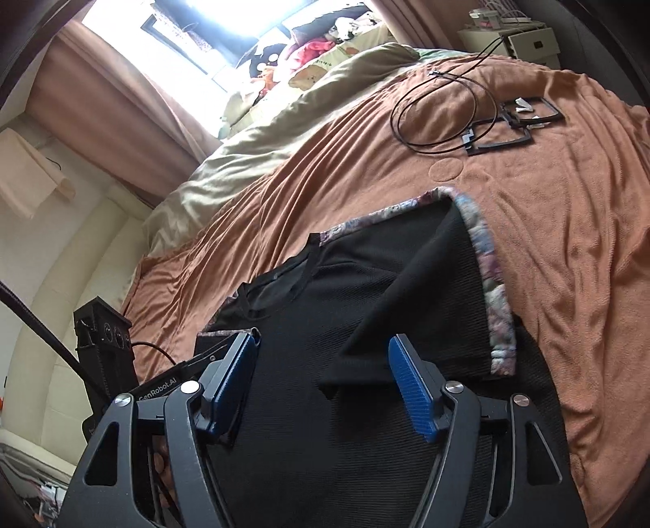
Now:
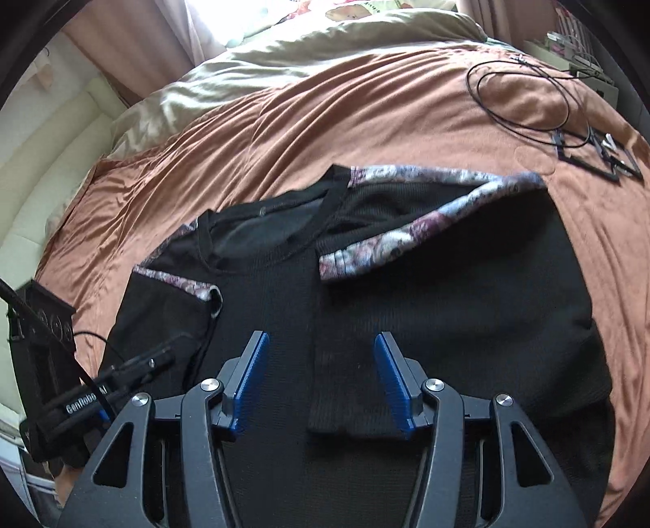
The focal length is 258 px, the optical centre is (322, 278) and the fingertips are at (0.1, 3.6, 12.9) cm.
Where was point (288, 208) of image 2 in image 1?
[290, 270]
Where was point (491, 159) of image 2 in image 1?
[410, 187]
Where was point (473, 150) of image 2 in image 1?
[398, 185]
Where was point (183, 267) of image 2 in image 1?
[233, 323]
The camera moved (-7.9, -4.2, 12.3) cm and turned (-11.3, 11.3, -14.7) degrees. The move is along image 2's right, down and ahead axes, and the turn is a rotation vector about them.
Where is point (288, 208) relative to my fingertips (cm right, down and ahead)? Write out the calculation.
Match in image 1: (290, 270)
Lens distortion: small
Corrected for the turn = (290, 270) rotated by (11.3, -11.3, 14.7) degrees = (245, 201)
Parallax in x = 245 − 288 = -43 px
Pixels from centre = 245 − 322 = -77 px
Depth = (focal length × move right − pixels from centre × move ahead) ÷ parallax = (258 × (-7.9) − (-77) × 12.3) ÷ (-43) = (-2038.2 − (-947.1)) ÷ (-43) = -1091.1 ÷ (-43) = 25.4 cm
Right of the camera ≈ -3.5 cm
Down from the camera ≈ -7.1 cm
From the fingertips = (right, down, depth) − fingertips = (-3.5, -7.1, 25.4) − (0.1, 3.6, 12.9) = (-3.6, -10.7, 12.5) cm
If I closed now, would that point be between the fingertips? no
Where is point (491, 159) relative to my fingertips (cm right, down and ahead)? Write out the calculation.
Match in image 1: (410, 187)
Lens distortion: too large to triangulate
Depth ≈ 20.4 cm
Right of the camera ≈ 17.6 cm
Down from the camera ≈ -12.4 cm
From the fingertips = (right, down, depth) − fingertips = (17.6, -12.4, 20.4) − (0.1, 3.6, 12.9) = (17.5, -16.0, 7.5) cm
If I closed now, would that point be between the fingertips? no
